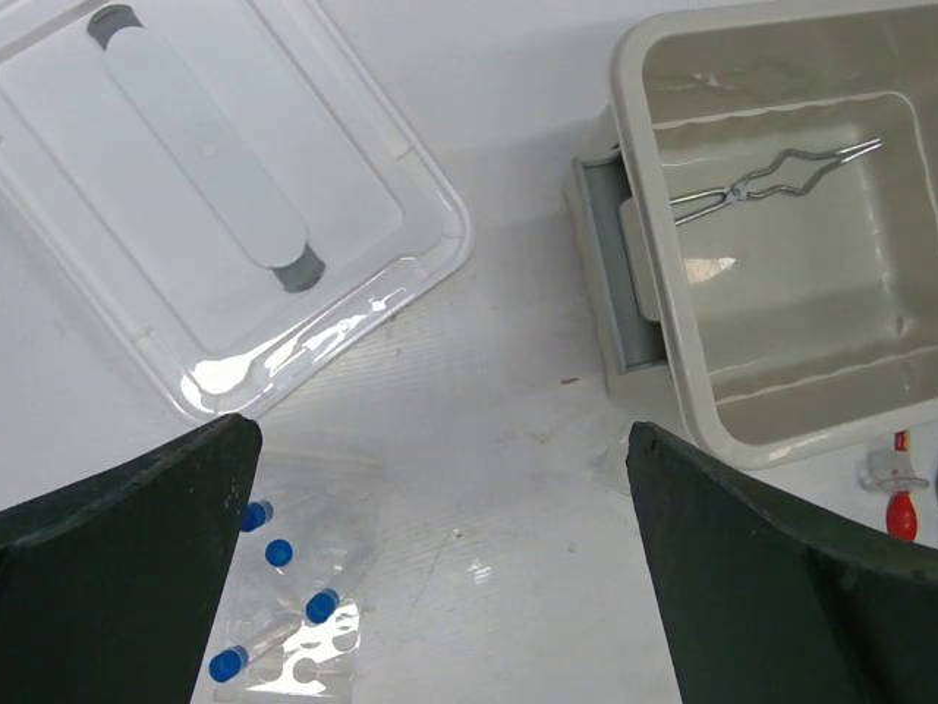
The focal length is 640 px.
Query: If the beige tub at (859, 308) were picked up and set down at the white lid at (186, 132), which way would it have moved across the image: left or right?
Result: Left
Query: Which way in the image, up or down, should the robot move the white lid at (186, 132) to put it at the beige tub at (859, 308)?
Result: Down
